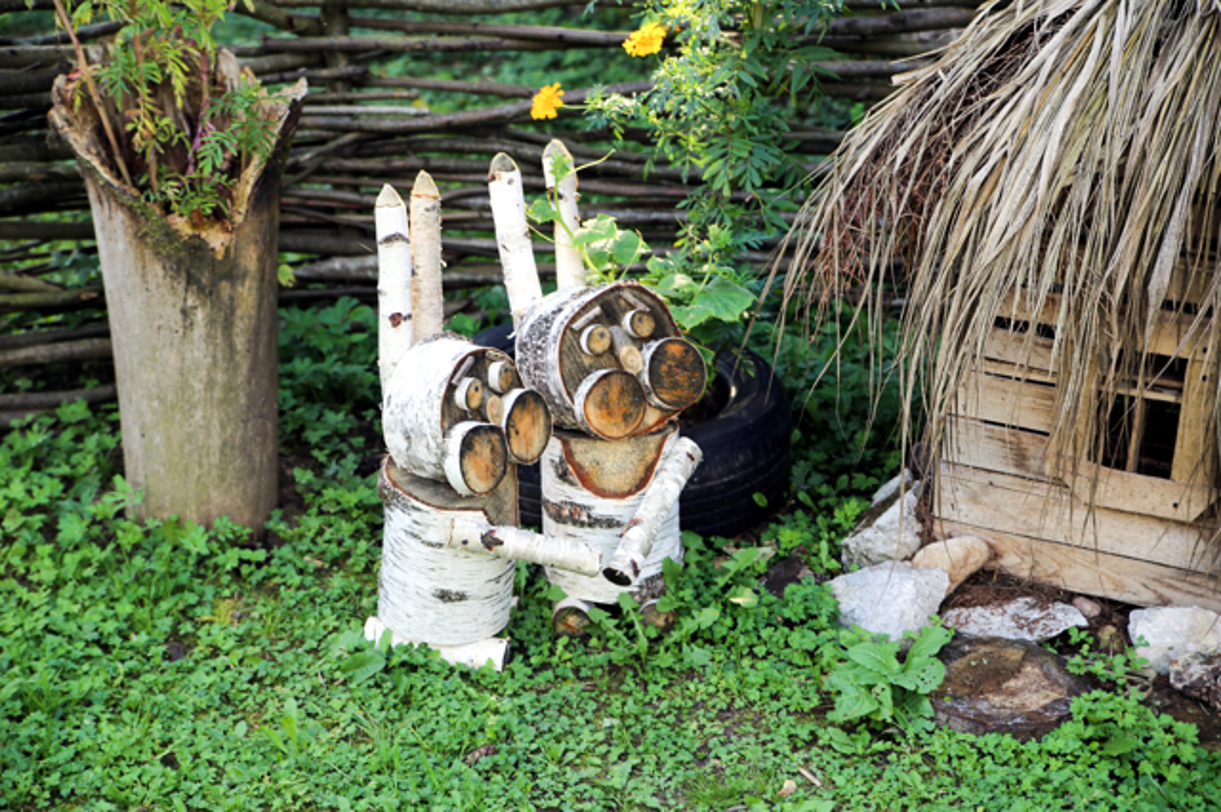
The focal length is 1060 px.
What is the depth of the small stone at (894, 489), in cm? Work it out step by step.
Opposite edges: (870, 504), (910, 472)
Actual size ≈ 15.9 cm
Size in pixels = √((910 - 870)² + (504 - 472)²) = 51 px
Distance = focal length × actual size / size in pixels = 1060 × 15.9 / 51 = 330.5 cm
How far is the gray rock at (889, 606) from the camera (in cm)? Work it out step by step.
Opposite edges: (829, 584), (949, 584)
Actual size ≈ 31.9 cm
Size in pixels = 949 - 829 = 120 px
Distance = focal length × actual size / size in pixels = 1060 × 31.9 / 120 = 281.8 cm
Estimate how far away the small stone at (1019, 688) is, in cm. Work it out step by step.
Opposite edges: (945, 666), (1088, 688)
Actual size ≈ 35.2 cm
Size in pixels = √((1088 - 945)² + (688 - 666)²) = 145 px
Distance = focal length × actual size / size in pixels = 1060 × 35.2 / 145 = 257.3 cm
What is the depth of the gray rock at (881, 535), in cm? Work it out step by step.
Opposite edges: (841, 561), (917, 501)
Actual size ≈ 27.8 cm
Size in pixels = √((917 - 841)² + (561 - 501)²) = 97 px
Distance = focal length × actual size / size in pixels = 1060 × 27.8 / 97 = 303.8 cm
